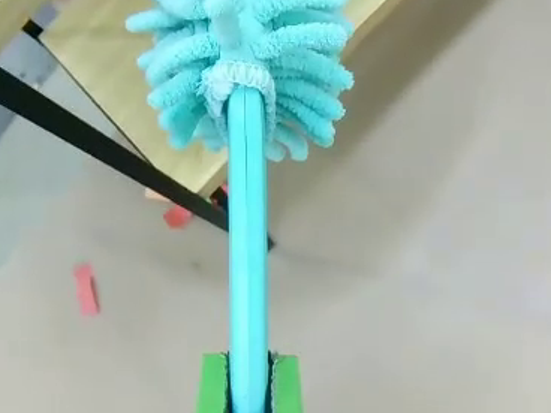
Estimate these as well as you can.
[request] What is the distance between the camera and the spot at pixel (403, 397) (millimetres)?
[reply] 398 millimeters
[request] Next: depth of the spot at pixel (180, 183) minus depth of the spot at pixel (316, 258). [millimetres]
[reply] -131 millimeters
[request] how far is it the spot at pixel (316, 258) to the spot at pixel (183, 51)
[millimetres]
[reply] 322 millimeters
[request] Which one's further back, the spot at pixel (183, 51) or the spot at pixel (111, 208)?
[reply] the spot at pixel (111, 208)
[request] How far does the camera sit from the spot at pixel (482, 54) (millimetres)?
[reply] 445 millimeters
